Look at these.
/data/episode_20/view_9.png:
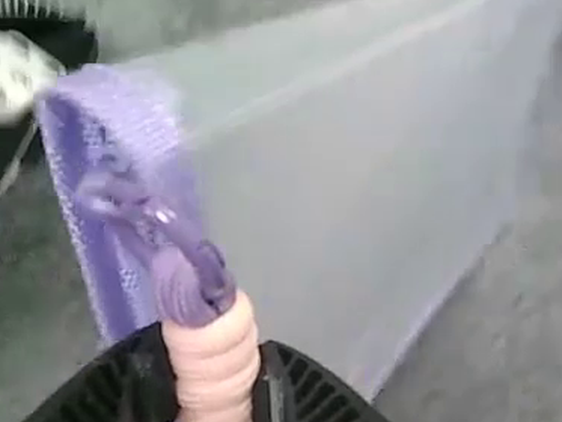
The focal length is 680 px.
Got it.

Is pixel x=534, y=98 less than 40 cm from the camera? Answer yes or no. yes
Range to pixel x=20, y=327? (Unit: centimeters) approx. 26.2 cm
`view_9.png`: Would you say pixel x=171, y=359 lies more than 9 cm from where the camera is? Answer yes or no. yes
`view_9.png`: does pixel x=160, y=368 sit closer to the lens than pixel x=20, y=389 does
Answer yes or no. yes
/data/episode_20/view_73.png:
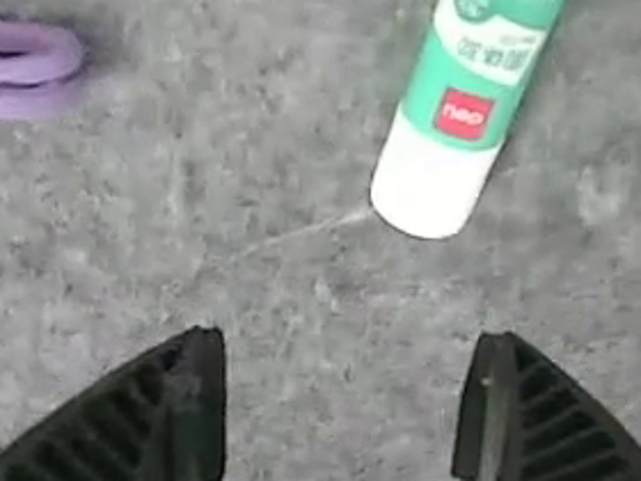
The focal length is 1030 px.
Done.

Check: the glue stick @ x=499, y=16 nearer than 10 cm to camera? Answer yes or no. no
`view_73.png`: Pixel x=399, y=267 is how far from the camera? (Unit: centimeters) approx. 22.0 cm
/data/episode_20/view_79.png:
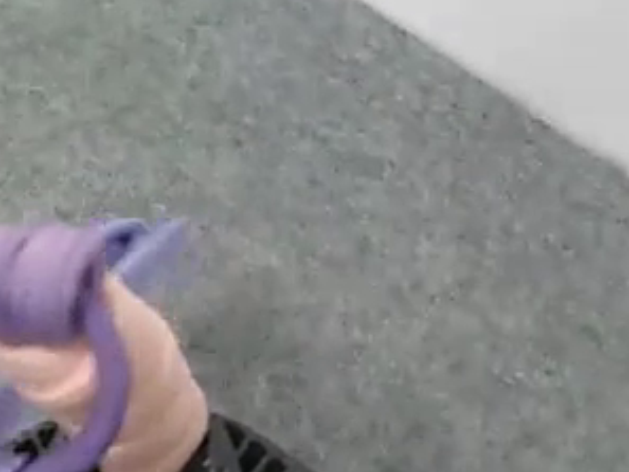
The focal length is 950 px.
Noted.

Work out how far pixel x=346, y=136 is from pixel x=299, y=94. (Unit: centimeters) approx. 3.0 cm
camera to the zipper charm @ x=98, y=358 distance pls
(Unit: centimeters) approx. 8.4 cm
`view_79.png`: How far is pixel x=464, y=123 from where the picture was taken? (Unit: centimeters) approx. 46.9 cm
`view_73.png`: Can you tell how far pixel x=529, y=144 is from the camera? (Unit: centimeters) approx. 20.7 cm
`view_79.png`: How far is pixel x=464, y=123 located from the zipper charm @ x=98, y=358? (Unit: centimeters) approx. 40.1 cm
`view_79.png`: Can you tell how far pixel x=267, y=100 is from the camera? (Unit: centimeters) approx. 43.7 cm
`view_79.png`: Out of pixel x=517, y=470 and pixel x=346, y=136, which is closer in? pixel x=517, y=470
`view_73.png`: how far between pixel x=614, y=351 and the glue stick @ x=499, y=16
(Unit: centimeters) approx. 9.0 cm
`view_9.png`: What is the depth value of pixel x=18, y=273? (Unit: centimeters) approx. 26.3 cm
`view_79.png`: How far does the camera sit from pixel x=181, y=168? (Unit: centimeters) approx. 40.2 cm
